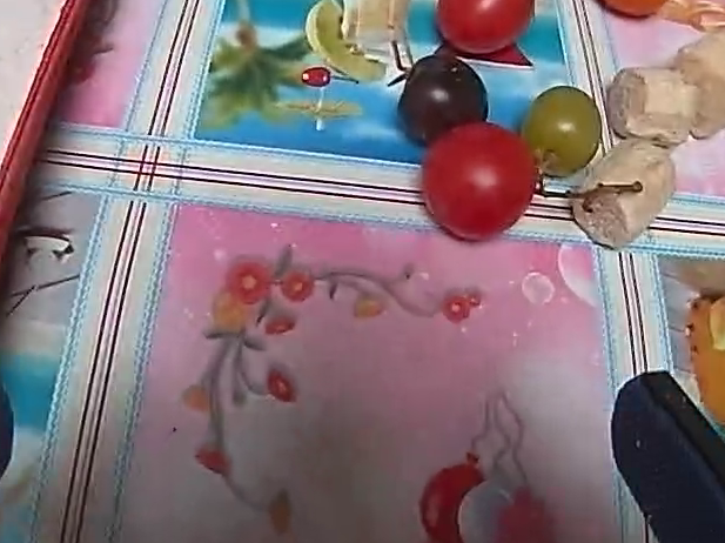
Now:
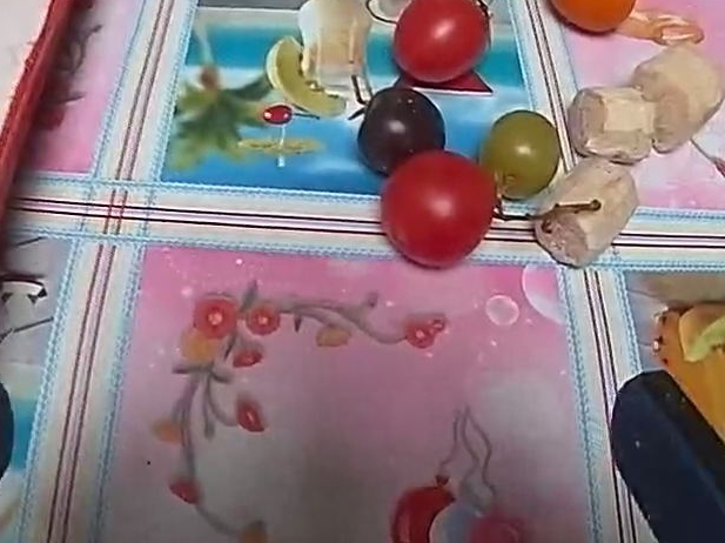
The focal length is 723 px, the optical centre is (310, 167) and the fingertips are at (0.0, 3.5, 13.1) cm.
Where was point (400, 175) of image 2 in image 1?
[441, 145]
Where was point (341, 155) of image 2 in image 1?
[379, 121]
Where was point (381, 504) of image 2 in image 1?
[410, 481]
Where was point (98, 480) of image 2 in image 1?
[120, 446]
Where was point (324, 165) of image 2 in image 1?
[362, 130]
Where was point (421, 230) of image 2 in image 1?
[461, 201]
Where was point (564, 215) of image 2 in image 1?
[606, 195]
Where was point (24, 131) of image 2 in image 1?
[55, 83]
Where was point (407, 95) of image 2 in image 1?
[450, 64]
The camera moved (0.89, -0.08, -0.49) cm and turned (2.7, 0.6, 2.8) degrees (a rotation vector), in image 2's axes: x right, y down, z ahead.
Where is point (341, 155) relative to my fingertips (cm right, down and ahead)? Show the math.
In image 1: (379, 121)
Lens distortion: small
Without the rotation = (379, 121) rotated by (-2.7, -0.6, -2.8) degrees = (370, 152)
Disparity in x = 370 - 341 = 29 px
Pixels from centre = 370 - 310 = 60 px
Depth = (focal length * move right - pixels from centre * move ahead) / disparity = (723 * 0.89 - 60 * (-0.49)) / 29 = (643.47 - (-29.4)) / 29 = 672.87 / 29 = 23.2 cm
Right of the camera = (x - centre x) * depth / focal length = (341 - 310) * 23.2 / 723 = 1.0 cm
Down from the camera = (y - centre y) * depth / focal length = (155 - 167) * 23.2 / 723 = -0.4 cm
Offset = (right, down, depth) - fingertips = (1.0, -0.4, 23.2) - (0.0, 3.5, 13.1) = (1.0, -3.9, 10.1) cm
Between the fingers? no
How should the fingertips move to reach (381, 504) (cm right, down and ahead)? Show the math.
In image 1: (410, 481)
Lens distortion: too large to triangulate
Depth: about 16.0 cm
Right of the camera: about 1.7 cm
Down from the camera: about 8.1 cm
Offset = (right, down, depth) - fingertips = (1.7, 8.1, 16.0) - (0.0, 3.5, 13.1) = (1.7, 4.6, 2.9) cm
Between the fingers? no
